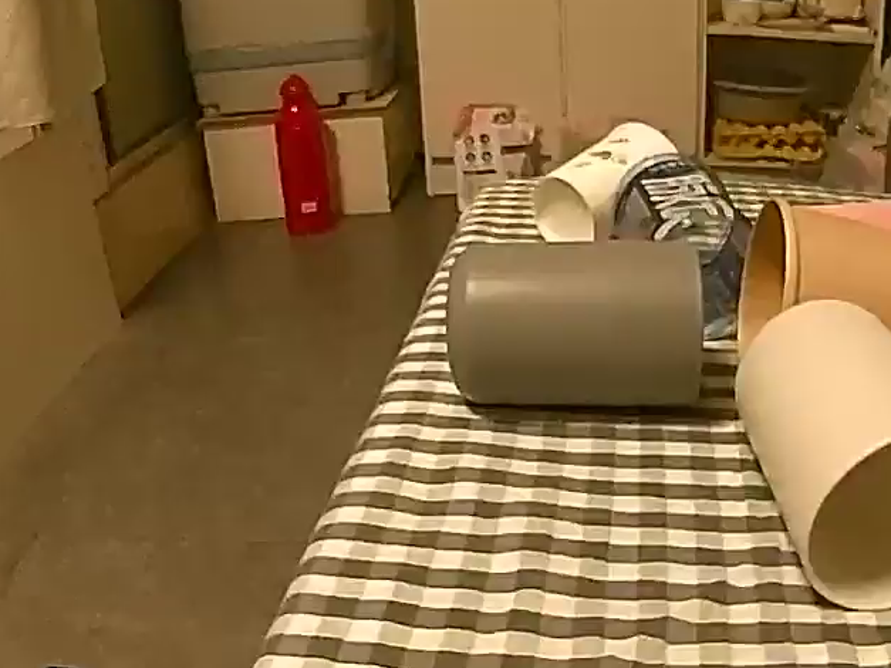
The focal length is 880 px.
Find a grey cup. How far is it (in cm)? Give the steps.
Location: (581, 327)
Opposite edges: (446, 326), (702, 326)
Apparent size = 702 - 446 = 256 px
Actual size ≈ 10.3 cm
Depth = focal length × actual size / apparent size = 880 × 10.3 / 256 = 35.4 cm
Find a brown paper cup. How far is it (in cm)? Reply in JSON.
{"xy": [866, 292], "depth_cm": 32.2}
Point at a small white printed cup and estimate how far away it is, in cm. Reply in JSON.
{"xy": [603, 178], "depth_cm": 49.4}
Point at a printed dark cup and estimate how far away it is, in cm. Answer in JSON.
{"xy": [681, 206], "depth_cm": 41.1}
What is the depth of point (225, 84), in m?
2.019
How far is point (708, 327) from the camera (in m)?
0.424
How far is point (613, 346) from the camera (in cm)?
34.5
